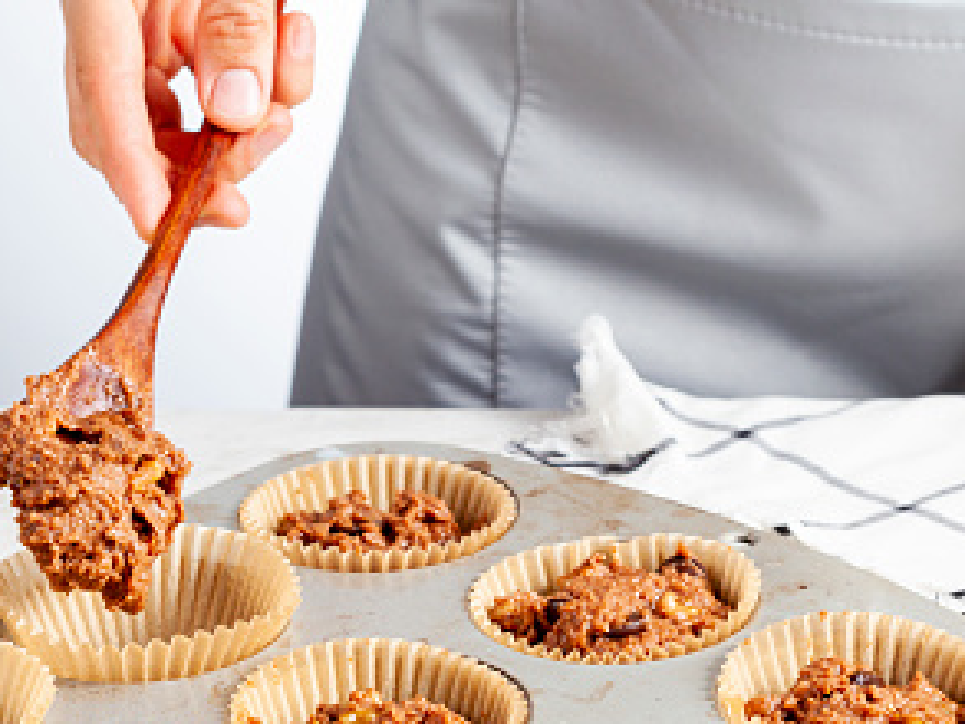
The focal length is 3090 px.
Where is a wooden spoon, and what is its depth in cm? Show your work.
Location: (107, 432)
Endpoints: (64, 590), (205, 126)
Apparent size = √((205 - 64)² + (590 - 126)²) = 485 px
Actual size ≈ 10.3 cm
Depth = focal length · actual size / apparent size = 3090 · 10.3 / 485 = 65.6 cm
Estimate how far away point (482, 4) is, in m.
0.881
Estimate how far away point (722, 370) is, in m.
0.909
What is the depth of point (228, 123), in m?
0.695
